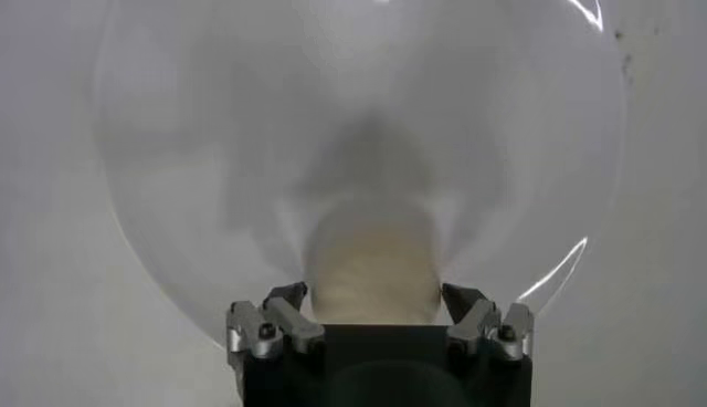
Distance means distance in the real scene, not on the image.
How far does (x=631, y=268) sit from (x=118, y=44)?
0.374 m

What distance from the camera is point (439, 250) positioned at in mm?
250

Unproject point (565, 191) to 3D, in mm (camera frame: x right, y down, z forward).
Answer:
(145, -9, 251)

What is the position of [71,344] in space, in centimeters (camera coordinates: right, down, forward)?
(-18.5, 9.0, 23.1)

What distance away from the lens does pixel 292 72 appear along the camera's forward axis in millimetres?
224

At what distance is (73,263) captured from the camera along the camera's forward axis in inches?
8.99

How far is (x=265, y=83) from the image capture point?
0.221 meters

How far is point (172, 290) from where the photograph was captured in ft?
0.758

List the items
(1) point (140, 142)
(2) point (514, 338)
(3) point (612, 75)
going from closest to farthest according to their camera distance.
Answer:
(2) point (514, 338) → (1) point (140, 142) → (3) point (612, 75)

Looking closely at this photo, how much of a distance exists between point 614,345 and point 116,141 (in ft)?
1.234

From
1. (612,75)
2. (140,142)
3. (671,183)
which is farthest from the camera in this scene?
(671,183)

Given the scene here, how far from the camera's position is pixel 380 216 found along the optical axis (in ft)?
0.793

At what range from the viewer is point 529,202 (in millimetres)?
253

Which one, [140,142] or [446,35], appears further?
[446,35]

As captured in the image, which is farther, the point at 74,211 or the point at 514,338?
the point at 74,211

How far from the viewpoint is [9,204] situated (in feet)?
0.724

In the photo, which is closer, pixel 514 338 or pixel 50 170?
pixel 514 338

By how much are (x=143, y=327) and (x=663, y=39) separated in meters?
0.410

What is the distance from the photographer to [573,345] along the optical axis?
0.903 ft

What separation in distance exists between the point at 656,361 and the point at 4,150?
48.2 centimetres

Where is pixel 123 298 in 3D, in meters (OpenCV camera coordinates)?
(-0.152, 0.060, 0.233)

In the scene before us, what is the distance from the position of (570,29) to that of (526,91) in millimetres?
44

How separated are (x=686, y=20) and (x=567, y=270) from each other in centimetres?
19.6
